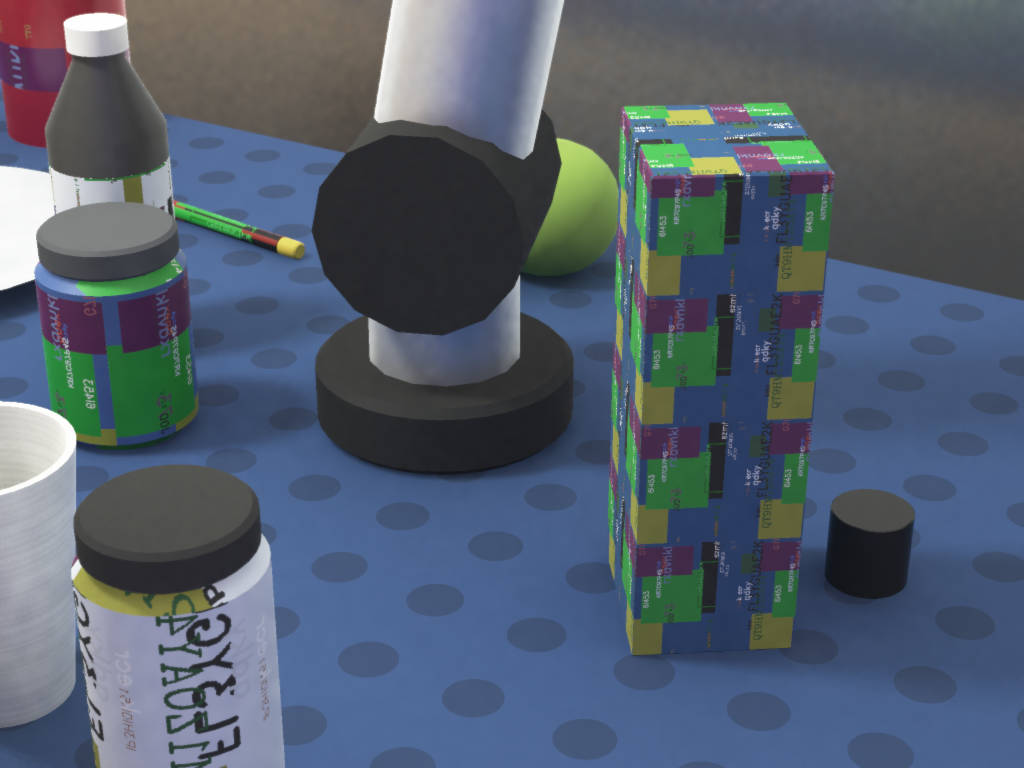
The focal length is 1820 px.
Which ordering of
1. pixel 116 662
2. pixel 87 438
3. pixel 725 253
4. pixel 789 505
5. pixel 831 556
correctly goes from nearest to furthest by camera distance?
pixel 116 662 → pixel 725 253 → pixel 789 505 → pixel 831 556 → pixel 87 438

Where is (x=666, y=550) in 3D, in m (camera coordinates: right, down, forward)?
(0.059, 0.064, 0.697)

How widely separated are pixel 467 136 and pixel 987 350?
0.335 m

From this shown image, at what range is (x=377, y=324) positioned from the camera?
854 millimetres

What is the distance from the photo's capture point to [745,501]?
2.264ft

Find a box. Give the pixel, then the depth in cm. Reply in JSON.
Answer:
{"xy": [714, 372], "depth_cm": 66.4}

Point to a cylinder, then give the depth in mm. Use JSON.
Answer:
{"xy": [869, 543], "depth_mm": 743}

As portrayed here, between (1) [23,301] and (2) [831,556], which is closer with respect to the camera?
(2) [831,556]

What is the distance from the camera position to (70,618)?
680 millimetres

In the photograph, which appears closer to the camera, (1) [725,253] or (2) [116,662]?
(2) [116,662]

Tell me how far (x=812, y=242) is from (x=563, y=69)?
84.5 cm

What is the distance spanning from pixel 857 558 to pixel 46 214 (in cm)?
58.1

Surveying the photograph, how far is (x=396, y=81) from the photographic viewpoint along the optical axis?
79.6 centimetres

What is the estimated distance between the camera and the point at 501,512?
2.677ft

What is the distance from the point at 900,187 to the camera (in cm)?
135.1

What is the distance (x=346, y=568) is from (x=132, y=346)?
154mm

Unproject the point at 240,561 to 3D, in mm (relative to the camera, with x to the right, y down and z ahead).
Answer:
(-84, 55, 563)

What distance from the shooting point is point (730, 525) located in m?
0.694

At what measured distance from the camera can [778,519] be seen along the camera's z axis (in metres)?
0.695
